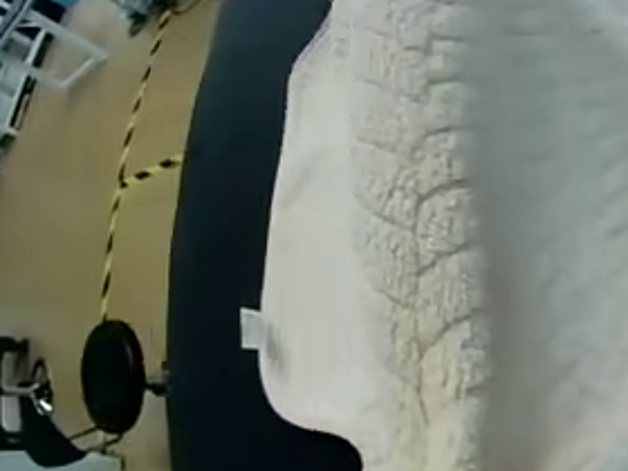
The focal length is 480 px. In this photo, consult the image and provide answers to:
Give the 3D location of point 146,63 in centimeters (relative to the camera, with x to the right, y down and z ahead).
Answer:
(-90.6, -89.4, 226.5)

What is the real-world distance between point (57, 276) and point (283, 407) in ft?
7.75

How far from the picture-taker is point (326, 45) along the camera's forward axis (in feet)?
1.50

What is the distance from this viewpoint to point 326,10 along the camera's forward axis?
0.48m

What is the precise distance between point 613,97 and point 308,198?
251mm

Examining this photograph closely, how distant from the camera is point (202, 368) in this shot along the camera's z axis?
44.2cm

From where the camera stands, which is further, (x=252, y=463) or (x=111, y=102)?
(x=111, y=102)

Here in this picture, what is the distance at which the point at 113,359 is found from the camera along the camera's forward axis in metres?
1.22

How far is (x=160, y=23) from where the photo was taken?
233.6 centimetres

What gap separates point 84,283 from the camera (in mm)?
2083

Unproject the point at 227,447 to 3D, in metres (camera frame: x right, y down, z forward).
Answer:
(-0.088, 0.189, 0.405)

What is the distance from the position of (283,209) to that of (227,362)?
0.15 metres

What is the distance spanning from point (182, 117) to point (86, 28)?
2107 mm

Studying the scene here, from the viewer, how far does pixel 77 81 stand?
2840mm

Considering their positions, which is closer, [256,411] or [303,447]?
[303,447]

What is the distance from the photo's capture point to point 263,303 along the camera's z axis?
40.8 centimetres

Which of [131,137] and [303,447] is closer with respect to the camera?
[303,447]
